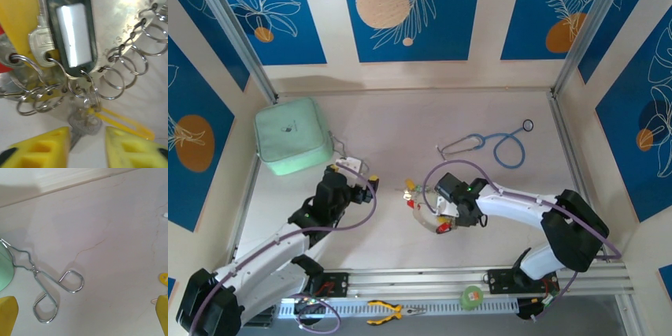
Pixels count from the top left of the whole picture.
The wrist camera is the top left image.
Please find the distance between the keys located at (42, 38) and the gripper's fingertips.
66 millimeters away.
